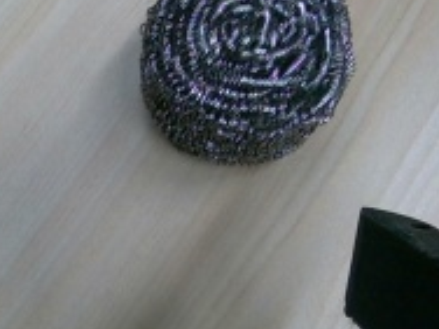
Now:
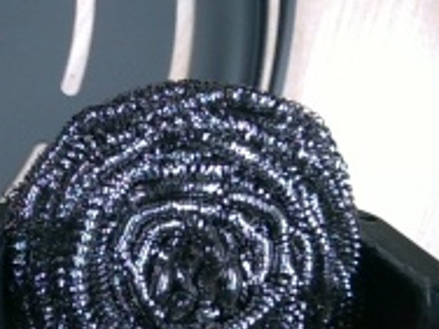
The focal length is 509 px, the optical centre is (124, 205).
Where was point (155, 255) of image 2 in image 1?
moved
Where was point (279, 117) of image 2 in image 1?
moved
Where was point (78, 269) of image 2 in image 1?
moved
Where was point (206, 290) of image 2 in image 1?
moved
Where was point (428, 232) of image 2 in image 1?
out of view
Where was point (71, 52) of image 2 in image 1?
out of view
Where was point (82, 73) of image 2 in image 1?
out of view
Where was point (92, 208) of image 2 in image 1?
moved
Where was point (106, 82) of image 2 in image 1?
out of view
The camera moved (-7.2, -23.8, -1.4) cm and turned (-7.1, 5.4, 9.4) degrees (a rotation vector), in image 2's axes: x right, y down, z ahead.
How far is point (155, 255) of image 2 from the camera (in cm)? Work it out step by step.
Match in image 1: it moved, so can't triangulate
Depth by eye ≈ 6.5 cm
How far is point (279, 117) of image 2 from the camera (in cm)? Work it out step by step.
Match in image 1: it moved, so can't triangulate
Depth by eye ≈ 6.6 cm
